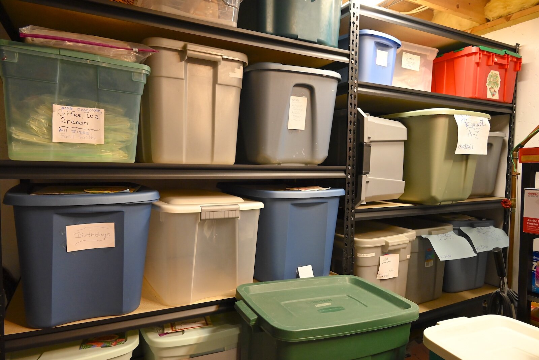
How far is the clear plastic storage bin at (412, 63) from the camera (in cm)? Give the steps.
Edge pixels: (418, 44), (410, 89)
Real size ~ 26.9 cm
Apparent size = sqrt((418 - 410)**2 + (89 - 44)**2) = 46 px
Focal length ~ 330 px
Depth = focal length * real size / apparent size = 330 * 26.9 / 46 = 193.0 cm
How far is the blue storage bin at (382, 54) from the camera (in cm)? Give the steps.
Edge pixels: (379, 32), (380, 84)
Real size ~ 27.4 cm
Apparent size = sqrt((380 - 379)**2 + (84 - 32)**2) = 52 px
Depth = focal length * real size / apparent size = 330 * 27.4 / 52 = 173.9 cm
